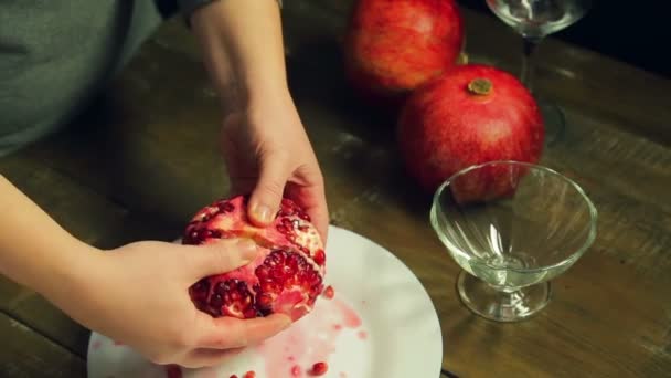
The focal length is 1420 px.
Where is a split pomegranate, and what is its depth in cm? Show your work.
Location: (269, 270)
Opposite edges: (182, 241), (322, 280)
Size in pixels = sqrt((322 - 182)^2 + (280 - 241)^2) = 145 px
Physical size ≈ 8.6 cm
Depth = focal length * physical size / size in pixels = 1420 * 8.6 / 145 = 84.2 cm
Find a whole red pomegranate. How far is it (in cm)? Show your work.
Location: (468, 124)
Opposite edges: (398, 144), (536, 105)
Size in pixels = sqrt((536 - 398)^2 + (144 - 105)^2) = 143 px
Physical size ≈ 9.8 cm
Depth = focal length * physical size / size in pixels = 1420 * 9.8 / 143 = 97.3 cm
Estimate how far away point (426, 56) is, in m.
1.031
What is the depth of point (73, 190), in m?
0.988
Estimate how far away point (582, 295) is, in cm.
90.9
